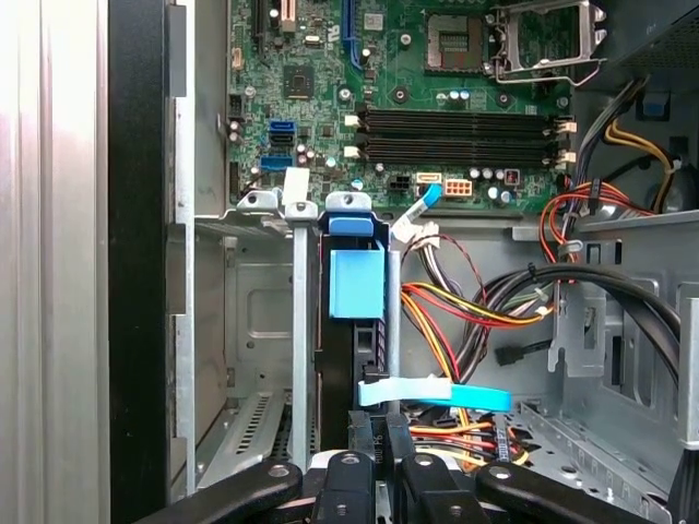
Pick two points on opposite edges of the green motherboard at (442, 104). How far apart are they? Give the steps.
Actual size: about 24.4 cm
Opposite edges: (229, 101), (567, 106)
Size in the image = sqrt((567 - 229)^2 + (106 - 101)^2) = 338 px
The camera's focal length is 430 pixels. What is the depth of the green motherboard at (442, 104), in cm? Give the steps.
Distance = focal length * actual size / size in the image = 430 * 24.4 / 338 = 31.0 cm
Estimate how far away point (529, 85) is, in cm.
31.3
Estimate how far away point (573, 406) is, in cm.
30.9
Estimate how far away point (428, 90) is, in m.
0.310
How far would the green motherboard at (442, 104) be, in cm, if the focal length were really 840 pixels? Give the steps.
Distance = focal length * actual size / size in the image = 840 * 24.4 / 338 = 60.6 cm
